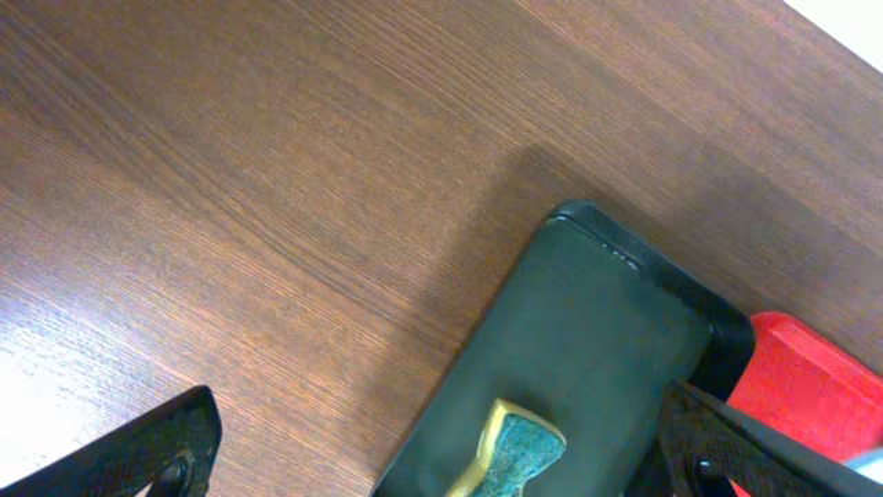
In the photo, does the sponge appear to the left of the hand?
Nope
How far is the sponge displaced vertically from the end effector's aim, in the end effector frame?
Down by 7.5 inches
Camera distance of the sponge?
Roughly 12.4 inches
